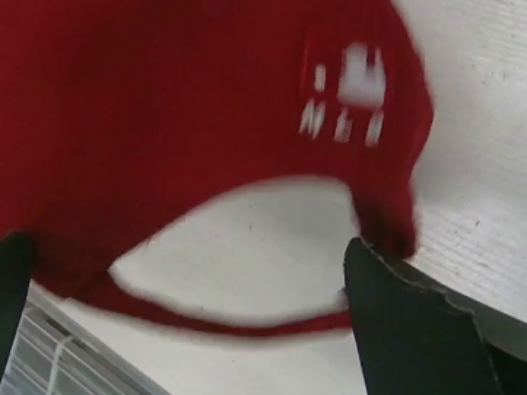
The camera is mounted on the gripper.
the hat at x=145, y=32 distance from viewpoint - 14.0 cm
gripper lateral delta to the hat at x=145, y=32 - left 1.0 cm
